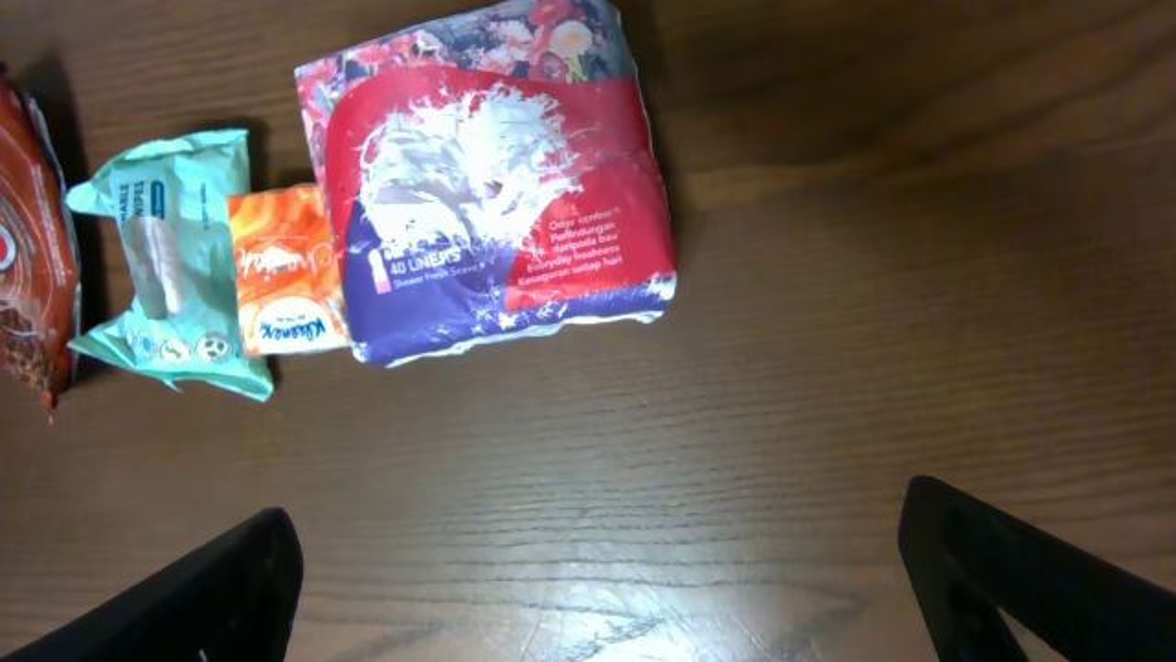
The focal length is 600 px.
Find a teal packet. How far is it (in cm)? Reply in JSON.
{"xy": [166, 184], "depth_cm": 26.2}
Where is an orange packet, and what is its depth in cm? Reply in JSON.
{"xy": [283, 249], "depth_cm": 25.7}
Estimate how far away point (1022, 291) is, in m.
0.243
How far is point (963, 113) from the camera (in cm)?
24.5
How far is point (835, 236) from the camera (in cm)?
25.4
